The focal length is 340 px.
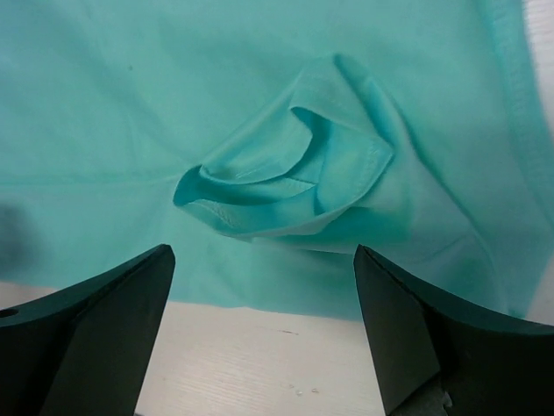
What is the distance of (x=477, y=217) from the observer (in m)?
0.174

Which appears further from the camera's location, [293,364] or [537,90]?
[293,364]

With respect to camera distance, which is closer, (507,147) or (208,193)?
(507,147)

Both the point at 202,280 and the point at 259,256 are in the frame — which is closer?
the point at 259,256

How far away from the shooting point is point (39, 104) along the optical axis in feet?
0.995

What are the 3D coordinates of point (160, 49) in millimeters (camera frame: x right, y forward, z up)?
(-78, 230, 106)

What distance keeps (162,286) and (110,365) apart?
0.043m

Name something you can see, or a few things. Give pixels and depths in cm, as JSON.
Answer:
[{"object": "bunched sleeve", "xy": [296, 174], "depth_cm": 20.9}]

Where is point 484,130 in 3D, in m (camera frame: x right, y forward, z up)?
(0.098, 0.162, 0.037)

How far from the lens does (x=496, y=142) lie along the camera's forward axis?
161 millimetres

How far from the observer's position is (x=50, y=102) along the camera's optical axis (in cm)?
29.6

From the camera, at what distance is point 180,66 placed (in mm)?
228

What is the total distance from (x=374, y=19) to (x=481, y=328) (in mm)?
158

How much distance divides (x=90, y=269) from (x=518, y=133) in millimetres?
369

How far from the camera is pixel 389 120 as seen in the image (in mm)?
178

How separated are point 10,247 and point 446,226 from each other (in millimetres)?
471

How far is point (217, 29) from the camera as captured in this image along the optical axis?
8.17 inches

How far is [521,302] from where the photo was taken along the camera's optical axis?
6.94 inches
